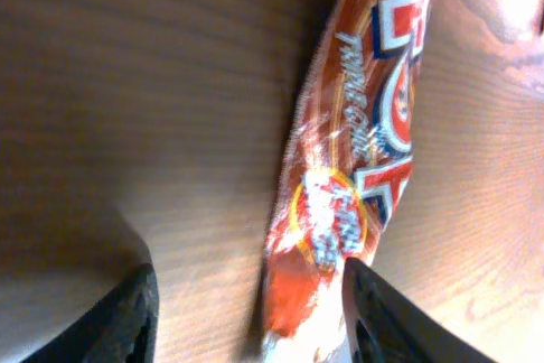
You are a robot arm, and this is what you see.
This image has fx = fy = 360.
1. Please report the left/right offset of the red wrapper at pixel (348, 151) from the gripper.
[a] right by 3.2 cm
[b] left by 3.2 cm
a
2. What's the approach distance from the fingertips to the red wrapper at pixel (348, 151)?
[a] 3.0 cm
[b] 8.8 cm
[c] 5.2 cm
a
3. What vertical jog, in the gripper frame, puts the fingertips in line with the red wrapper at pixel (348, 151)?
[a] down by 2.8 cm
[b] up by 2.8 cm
b
